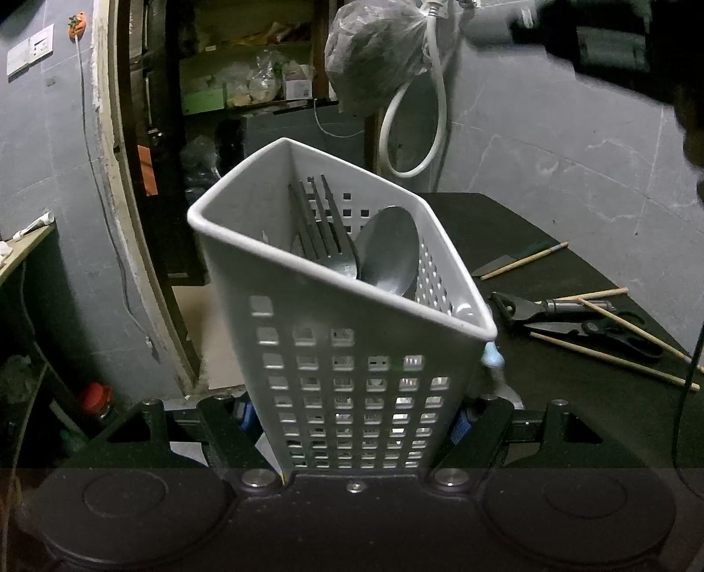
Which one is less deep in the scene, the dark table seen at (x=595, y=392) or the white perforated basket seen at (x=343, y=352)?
the white perforated basket
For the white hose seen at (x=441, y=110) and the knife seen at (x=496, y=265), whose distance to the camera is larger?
the white hose
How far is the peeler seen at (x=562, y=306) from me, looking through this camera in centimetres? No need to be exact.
roughly 31 cm
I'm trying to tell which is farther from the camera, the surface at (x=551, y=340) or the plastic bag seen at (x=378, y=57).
the plastic bag seen at (x=378, y=57)
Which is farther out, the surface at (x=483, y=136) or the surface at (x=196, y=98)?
the surface at (x=196, y=98)
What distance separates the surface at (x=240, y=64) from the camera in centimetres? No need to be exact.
roughly 147 cm
